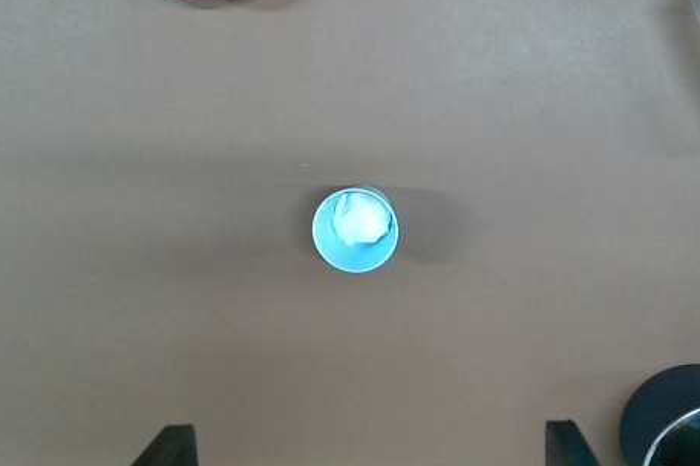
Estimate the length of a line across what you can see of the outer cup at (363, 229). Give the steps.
True size ≈ 8.3 cm
Endpoints: (313, 229), (397, 229)
Size in the image = 397 − 313 = 84 px
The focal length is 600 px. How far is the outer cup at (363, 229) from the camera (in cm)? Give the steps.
Distance from the camera = focal length × true size ÷ size in the image = 600 × 8.3 ÷ 84 = 59.3 cm
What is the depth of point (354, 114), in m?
0.587
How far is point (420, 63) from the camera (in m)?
0.574
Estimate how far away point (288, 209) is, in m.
0.611
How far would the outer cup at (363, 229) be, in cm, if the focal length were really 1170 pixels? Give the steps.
Distance from the camera = focal length × true size ÷ size in the image = 1170 × 8.3 ÷ 84 = 115.6 cm
